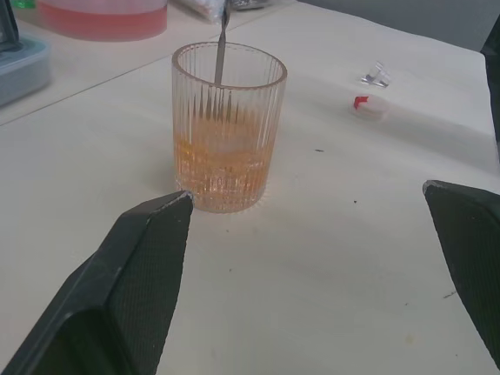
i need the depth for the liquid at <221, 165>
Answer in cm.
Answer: 21.3 cm
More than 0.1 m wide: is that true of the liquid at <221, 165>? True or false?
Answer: false
